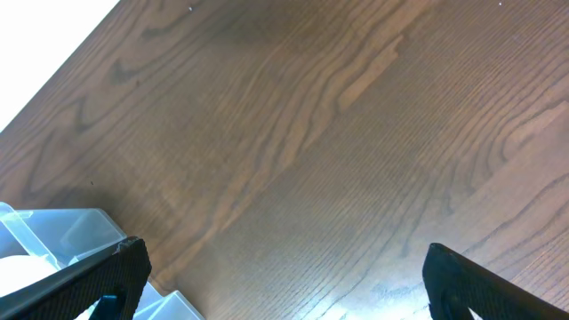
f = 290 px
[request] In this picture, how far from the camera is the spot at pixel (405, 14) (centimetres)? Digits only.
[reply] 36.0
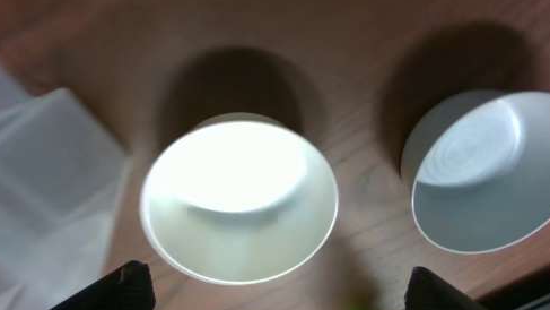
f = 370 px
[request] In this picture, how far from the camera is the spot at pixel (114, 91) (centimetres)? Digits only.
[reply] 22.8
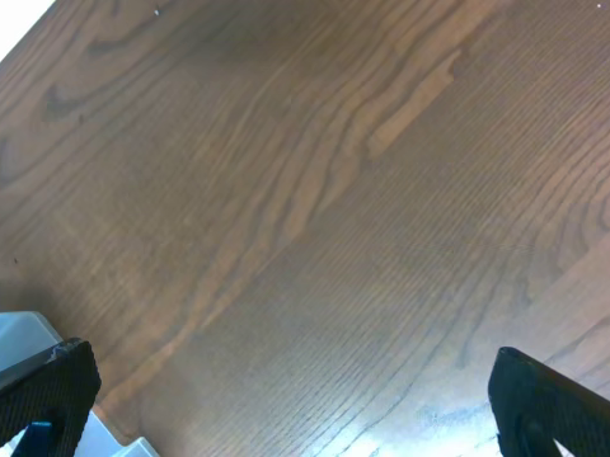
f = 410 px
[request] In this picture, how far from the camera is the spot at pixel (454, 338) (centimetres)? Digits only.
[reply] 35.6
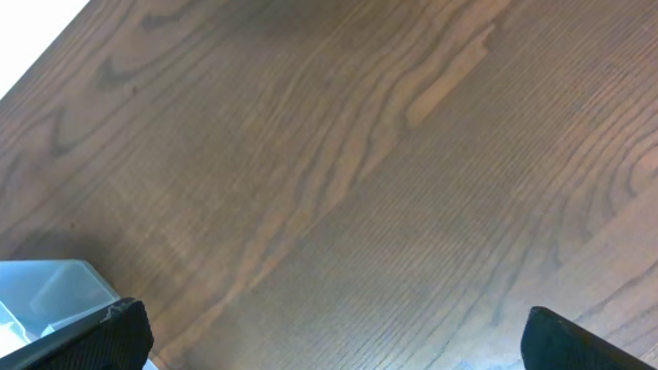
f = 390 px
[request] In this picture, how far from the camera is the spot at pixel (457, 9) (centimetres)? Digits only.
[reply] 36.7
